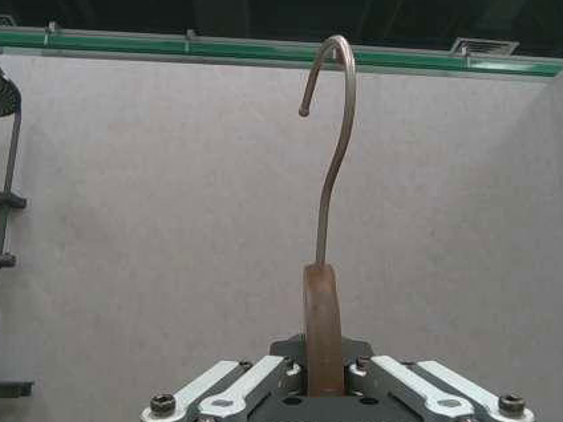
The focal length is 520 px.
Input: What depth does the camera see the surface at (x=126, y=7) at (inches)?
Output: 174.8 inches.
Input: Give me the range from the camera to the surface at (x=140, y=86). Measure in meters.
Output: 1.765 meters.
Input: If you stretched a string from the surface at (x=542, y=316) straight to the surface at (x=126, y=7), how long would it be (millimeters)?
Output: 4082 millimeters.
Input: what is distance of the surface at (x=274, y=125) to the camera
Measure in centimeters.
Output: 176.0 centimeters.
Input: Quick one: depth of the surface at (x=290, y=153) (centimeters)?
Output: 173.8 centimeters.
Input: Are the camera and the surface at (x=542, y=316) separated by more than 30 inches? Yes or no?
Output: Yes.
